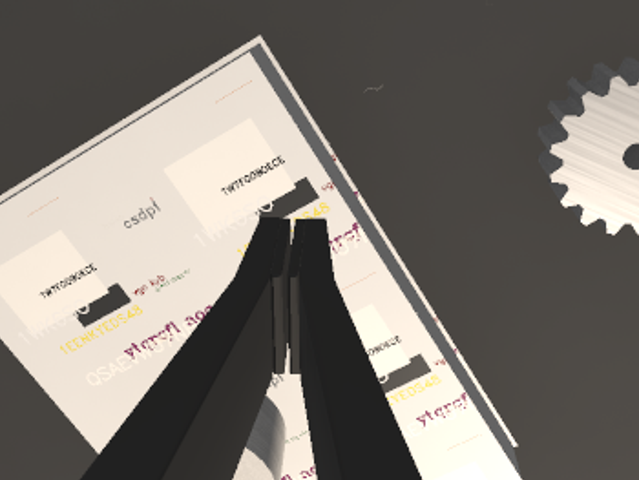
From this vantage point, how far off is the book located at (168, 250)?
26.1 cm
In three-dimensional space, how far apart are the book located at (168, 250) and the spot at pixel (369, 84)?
8.5 cm
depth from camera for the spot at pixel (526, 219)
28.2 cm
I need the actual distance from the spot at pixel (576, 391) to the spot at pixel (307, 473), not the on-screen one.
10.7 cm
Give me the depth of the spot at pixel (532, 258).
28.8 cm
